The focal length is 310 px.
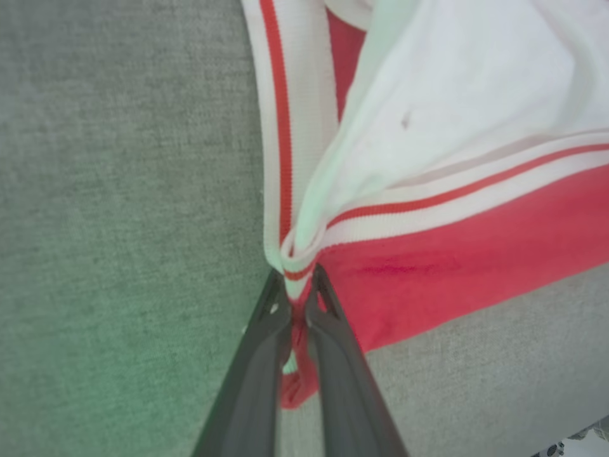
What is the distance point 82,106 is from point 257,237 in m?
0.056

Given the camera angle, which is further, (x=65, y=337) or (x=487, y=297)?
(x=487, y=297)

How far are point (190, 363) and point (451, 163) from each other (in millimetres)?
105

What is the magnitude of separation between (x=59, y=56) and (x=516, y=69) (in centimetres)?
13.0

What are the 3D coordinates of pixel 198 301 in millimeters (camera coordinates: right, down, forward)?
(-32, 22, 94)

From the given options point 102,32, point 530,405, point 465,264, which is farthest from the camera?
point 530,405

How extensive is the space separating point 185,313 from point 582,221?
0.503 feet

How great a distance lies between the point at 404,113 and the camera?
8.6cm

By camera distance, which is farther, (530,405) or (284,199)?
(530,405)

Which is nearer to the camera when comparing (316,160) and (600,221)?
(316,160)

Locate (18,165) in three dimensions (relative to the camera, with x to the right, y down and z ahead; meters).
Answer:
(-0.072, -0.016, 0.074)

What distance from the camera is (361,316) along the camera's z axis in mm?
106

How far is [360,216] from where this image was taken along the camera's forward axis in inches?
3.77

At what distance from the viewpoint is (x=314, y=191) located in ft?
0.277

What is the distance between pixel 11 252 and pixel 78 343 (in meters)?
0.031

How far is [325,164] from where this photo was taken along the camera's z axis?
0.275ft

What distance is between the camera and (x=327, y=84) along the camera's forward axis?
84mm

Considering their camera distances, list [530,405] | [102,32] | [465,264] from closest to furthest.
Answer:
1. [102,32]
2. [465,264]
3. [530,405]

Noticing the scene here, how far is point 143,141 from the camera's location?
0.264 ft

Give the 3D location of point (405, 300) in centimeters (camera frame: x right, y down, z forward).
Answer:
(3.5, 2.5, 11.0)

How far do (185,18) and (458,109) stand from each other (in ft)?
0.262

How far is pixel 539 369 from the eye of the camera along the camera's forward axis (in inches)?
6.00

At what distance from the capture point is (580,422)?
0.187 m
